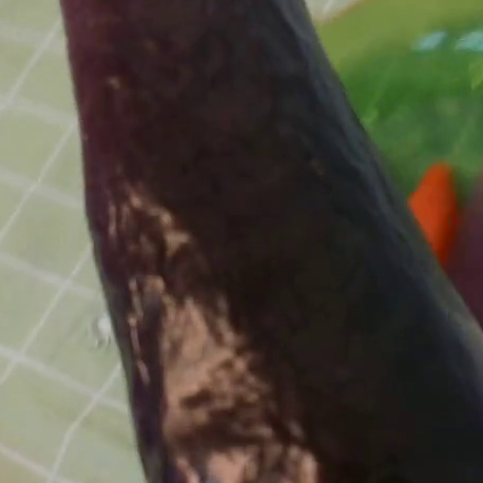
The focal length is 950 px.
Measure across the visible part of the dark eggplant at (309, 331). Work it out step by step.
Actual span ≈ 3.3 cm
Opposite edges: (128, 386), (450, 290)
Apparent span = √((450 − 128)² + (386 − 290)²) = 336 px
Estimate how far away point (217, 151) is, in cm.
9.4
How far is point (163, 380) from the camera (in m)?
0.089
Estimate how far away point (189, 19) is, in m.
0.101
